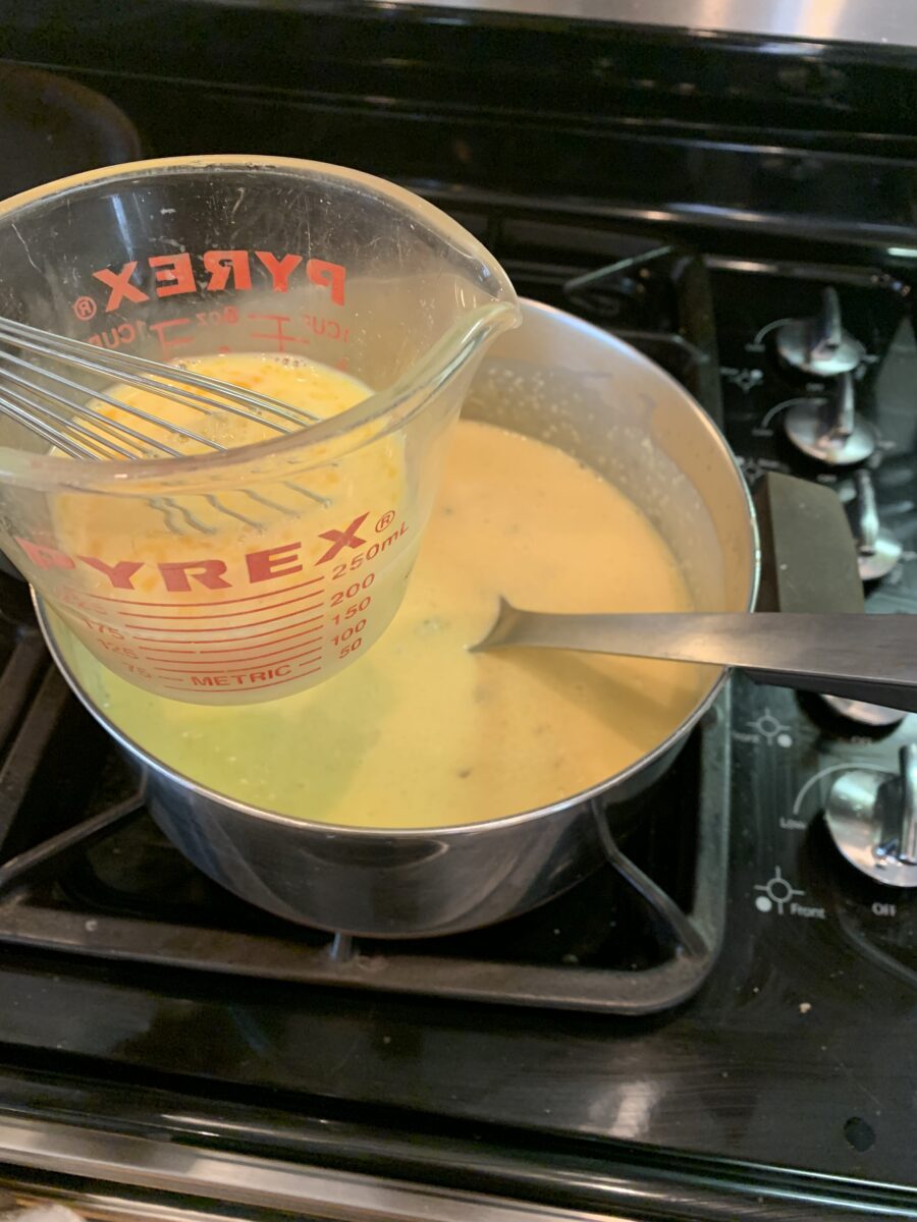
How far off is the pot rim from whoever took this picture (mm)? Just the number. 348
Which of these is closer to the viewer: the stove control knob at pixel 870,532 or the stainless steel saucepan? stainless steel saucepan
The stove control knob at pixel 870,532 is how far from the stainless steel saucepan at pixel 521,844 (mm)? Just the number. 176
Compute the depth of pixel 114,891 in camera coordinates. In mm, please. Just the number. 432
Give me the range from the camera to pixel 786,354. In mm, please. Just the number. 513
Please compute the straight-line distance between pixel 155,581 and the pot rim at pixel 500,821. In mm, please. Just the number. 98
